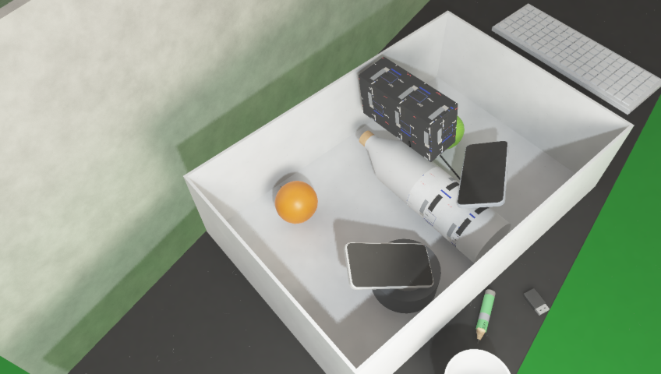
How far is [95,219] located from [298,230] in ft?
1.284

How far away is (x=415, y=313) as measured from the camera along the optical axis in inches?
34.13

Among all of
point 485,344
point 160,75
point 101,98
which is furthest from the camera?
point 160,75

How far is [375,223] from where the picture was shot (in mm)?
967

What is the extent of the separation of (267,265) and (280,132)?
0.229 metres

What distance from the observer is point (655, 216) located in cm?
191.5

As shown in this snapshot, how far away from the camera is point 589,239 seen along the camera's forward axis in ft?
6.139

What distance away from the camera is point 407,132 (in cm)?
92.7

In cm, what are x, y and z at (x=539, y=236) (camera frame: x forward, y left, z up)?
(93.0, -36.1, -8.6)

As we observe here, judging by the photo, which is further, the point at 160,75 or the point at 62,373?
the point at 62,373

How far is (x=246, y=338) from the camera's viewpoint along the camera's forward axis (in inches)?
33.66

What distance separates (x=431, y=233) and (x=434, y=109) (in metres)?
0.224

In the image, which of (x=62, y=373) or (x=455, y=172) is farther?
(x=62, y=373)

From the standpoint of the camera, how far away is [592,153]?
37.66 inches

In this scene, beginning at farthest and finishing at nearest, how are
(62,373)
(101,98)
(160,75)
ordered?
(62,373), (160,75), (101,98)

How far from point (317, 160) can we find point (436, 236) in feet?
0.906

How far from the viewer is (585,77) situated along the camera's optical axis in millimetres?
1142

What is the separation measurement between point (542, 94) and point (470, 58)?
167 mm

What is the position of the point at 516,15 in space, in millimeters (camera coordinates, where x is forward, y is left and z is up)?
(1267, -438, 403)

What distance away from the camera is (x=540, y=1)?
1.321 meters

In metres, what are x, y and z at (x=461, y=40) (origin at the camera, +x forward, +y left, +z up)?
(1.057, -0.257, 0.287)

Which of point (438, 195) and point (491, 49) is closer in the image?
point (438, 195)

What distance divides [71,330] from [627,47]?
1.359 m
